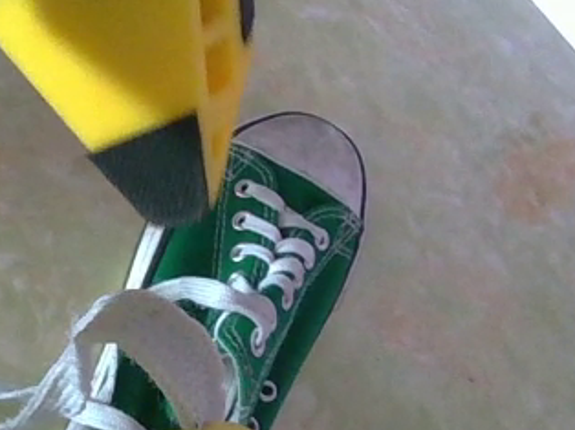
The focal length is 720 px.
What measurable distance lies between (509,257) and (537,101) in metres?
0.163

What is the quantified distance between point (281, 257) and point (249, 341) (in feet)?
0.181

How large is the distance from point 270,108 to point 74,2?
0.282 metres

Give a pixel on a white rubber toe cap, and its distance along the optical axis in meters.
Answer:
(301, 145), 0.342 meters

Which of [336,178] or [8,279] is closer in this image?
[8,279]

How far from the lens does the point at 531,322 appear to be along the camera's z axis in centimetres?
42.3

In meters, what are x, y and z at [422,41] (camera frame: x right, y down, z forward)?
(0.094, -0.123, 0.516)

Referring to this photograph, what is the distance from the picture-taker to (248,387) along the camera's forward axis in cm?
23.7

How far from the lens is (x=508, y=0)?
612mm

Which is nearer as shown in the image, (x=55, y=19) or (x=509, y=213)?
(x=55, y=19)

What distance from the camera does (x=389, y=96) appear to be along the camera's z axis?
1.525 ft

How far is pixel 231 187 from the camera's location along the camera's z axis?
1.045ft

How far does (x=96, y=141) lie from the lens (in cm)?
13.8

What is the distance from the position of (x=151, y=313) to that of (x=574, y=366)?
0.376m

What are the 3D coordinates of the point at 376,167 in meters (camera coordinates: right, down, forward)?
(0.050, -0.028, 0.423)

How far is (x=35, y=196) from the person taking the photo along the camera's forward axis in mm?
300

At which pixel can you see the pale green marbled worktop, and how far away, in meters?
(475, 368), 0.384 meters

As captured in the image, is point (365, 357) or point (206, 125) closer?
point (206, 125)

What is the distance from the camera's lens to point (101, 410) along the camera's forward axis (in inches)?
8.89

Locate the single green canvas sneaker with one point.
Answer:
[326, 255]
